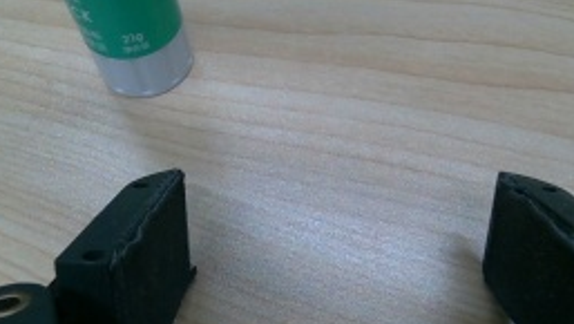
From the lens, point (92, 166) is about 11.9 centimeters away.
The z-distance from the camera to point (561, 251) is 6.8 centimeters.
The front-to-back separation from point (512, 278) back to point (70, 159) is 3.9 centimeters.
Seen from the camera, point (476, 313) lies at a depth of 9.9 centimeters.
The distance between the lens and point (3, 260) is 10.7 centimeters.
